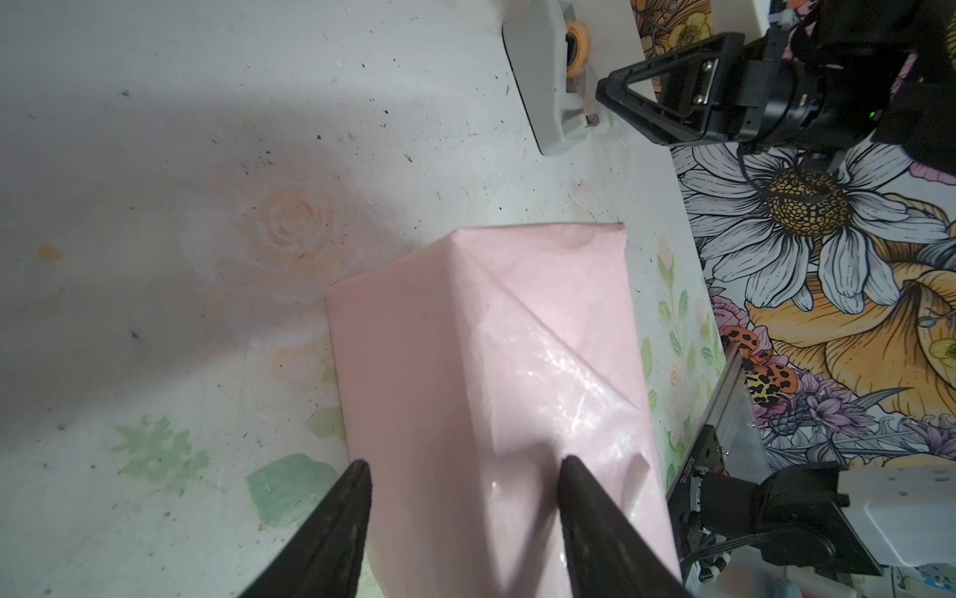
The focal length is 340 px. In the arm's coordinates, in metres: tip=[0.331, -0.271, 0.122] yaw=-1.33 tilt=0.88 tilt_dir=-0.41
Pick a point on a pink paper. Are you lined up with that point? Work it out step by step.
Pink paper: pixel (486, 339)
Where the gripper would land if lowered straight down: (463, 482)
Error right in the image ≈ -0.007 m (measured in the arm's xy plane; from this camera angle, the point appears right of the landing spot)
Error up in the image ≈ 0.036 m
Image right, in the arm's axes = (cos(yaw), sin(yaw)) = (cos(-1.33), sin(-1.33)) = (0.238, -0.971)
Image up, in the arm's axes = (-sin(yaw), cos(yaw)) = (0.971, 0.238)
Move = error right * image right + error up * image up = -0.007 * (0.238, -0.971) + 0.036 * (0.971, 0.238) = (0.033, 0.015) m
New position = tip + move = (0.331, -0.271) + (0.033, 0.015) = (0.364, -0.256) m
Distance to move = sqrt(0.033^2 + 0.015^2) = 0.036 m
Lined up (within 0.02 m)? 0.036 >= 0.02, so no
